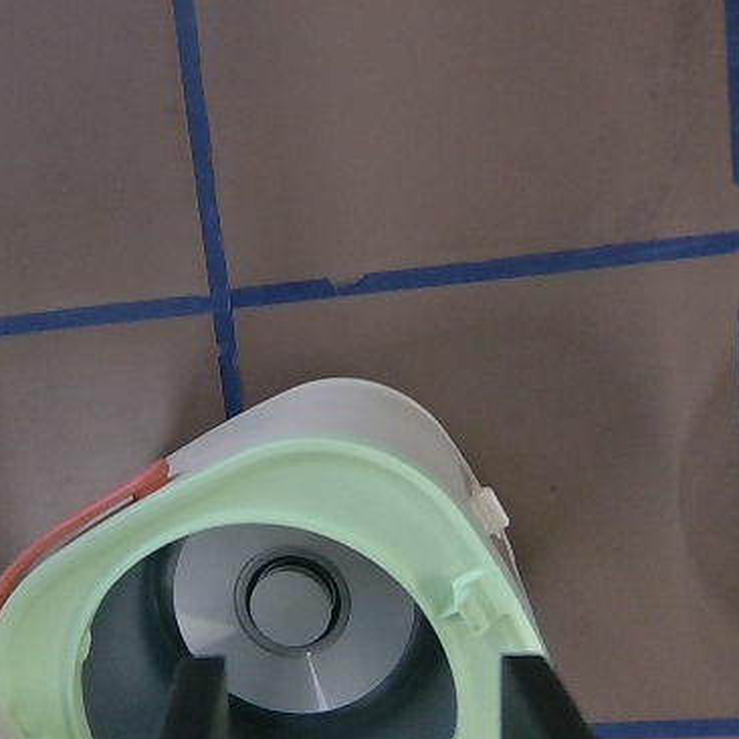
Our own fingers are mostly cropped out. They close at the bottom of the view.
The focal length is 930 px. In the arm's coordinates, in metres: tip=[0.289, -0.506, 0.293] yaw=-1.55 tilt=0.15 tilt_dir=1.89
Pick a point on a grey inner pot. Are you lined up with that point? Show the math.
Grey inner pot: at (289, 602)
Spot straight below the gripper: (394, 500)
Gap right in the image: about -0.052 m
Gap up in the image: about -0.083 m
Image right, in the arm's axes = (cos(yaw), sin(yaw)) = (cos(-1.55), sin(-1.55)) = (0.021, -1.000)
Image up, in the arm's axes = (-sin(yaw), cos(yaw)) = (1.000, 0.021)
Move = gap right * image right + gap up * image up = -0.052 * (0.021, -1.000) + (-0.083) * (1.000, 0.021) = (-0.084, 0.050) m
Target = tip + move = (0.289, -0.506) + (-0.084, 0.050) = (0.205, -0.456) m
Length of the move = sqrt((-0.084)^2 + 0.050^2) = 0.098 m
Lined up (within 0.02 m)? 0.098 >= 0.02, so no
